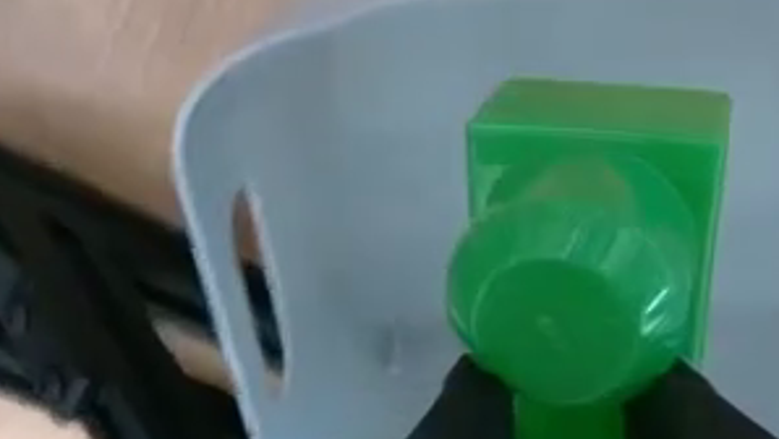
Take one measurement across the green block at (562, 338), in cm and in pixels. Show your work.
Physical span ≈ 2.8 cm
Edges: (457, 327), (701, 353)
Span in pixels = √((701 - 457)² + (353 - 327)²) = 245 px
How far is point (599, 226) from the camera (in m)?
0.087
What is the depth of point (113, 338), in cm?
20.9
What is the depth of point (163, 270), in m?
0.241
